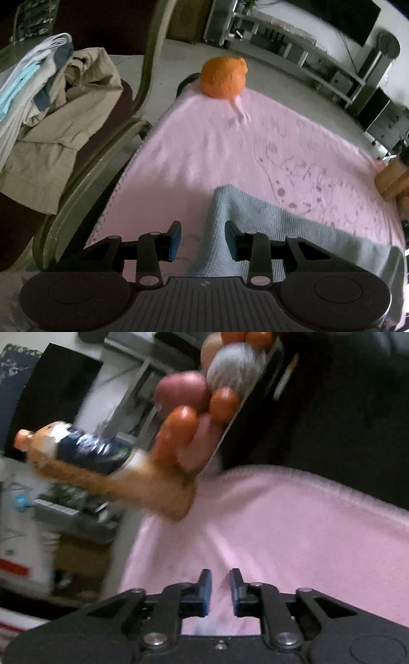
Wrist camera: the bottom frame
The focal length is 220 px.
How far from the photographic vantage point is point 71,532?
2.023 meters

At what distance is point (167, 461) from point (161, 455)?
1.4 cm

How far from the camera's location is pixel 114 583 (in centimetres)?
187.4

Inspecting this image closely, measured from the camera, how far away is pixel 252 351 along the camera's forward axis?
21.9 centimetres

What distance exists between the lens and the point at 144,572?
397 millimetres

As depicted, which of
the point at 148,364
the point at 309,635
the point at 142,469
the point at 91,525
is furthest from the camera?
the point at 91,525

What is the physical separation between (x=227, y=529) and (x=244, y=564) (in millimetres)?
51

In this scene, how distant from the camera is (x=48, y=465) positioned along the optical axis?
23.3 centimetres

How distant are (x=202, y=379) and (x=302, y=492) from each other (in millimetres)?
178

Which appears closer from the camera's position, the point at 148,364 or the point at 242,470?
the point at 242,470

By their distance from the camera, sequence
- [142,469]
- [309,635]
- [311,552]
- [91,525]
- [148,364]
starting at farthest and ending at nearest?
[91,525] > [148,364] > [142,469] > [311,552] > [309,635]

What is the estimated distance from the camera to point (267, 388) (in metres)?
0.248

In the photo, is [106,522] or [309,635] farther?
[106,522]

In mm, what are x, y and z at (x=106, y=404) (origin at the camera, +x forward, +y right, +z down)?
(1913, -955, -929)

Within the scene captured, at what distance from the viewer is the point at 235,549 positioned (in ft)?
0.729

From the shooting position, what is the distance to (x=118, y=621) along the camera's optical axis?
0.061 metres

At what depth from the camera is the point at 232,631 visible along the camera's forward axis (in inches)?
7.35

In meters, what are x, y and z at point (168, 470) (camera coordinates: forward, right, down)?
(0.315, -0.052, -0.039)

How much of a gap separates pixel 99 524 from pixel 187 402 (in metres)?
2.194

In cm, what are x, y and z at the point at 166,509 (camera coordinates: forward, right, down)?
(32.6, -5.6, 1.7)

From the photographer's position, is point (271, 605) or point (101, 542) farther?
point (101, 542)

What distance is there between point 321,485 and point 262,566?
86 millimetres

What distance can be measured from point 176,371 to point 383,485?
2.152 m
